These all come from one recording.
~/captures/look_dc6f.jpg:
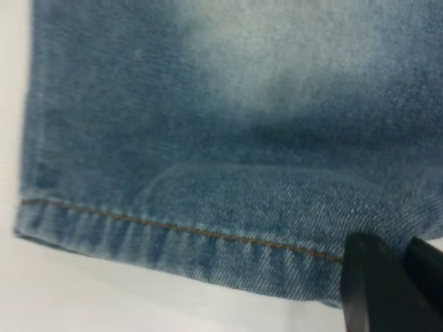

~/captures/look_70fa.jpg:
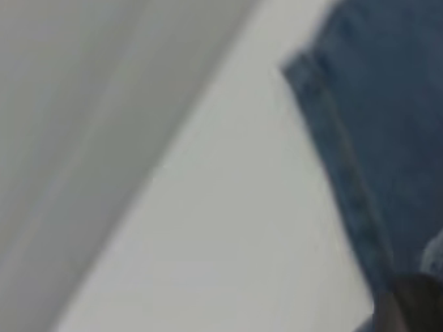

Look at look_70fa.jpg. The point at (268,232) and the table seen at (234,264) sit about 2.6 cm from each other.
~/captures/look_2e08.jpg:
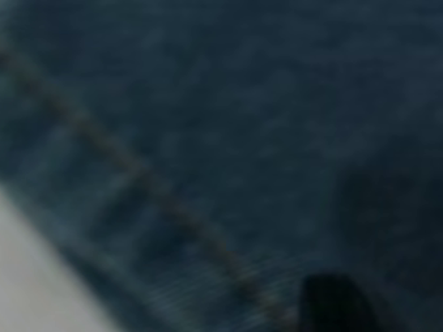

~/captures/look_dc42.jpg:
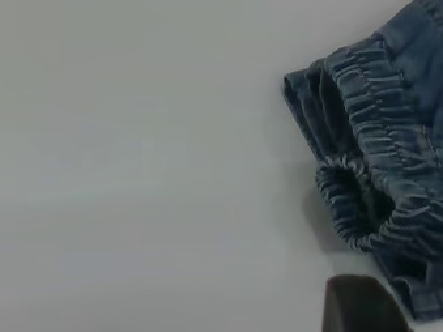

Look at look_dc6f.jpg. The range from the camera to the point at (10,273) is 24.5 cm.
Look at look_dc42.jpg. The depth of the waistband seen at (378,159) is 44.5 cm.
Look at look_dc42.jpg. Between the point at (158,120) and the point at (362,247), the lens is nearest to the point at (362,247).
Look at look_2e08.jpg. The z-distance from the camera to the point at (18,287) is 15.7 cm.
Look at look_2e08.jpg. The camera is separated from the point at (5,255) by 15.8 cm.
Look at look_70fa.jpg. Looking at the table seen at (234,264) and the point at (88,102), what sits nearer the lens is the table seen at (234,264).
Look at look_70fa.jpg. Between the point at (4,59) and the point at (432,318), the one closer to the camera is the point at (432,318).
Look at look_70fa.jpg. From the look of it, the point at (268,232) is 41.7 cm from the camera.
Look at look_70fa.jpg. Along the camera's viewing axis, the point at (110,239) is 51.3 cm out.
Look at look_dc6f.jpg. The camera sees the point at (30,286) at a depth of 24.5 cm.
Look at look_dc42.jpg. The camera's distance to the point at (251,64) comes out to 57.0 cm.
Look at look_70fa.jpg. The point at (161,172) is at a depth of 48.3 cm.
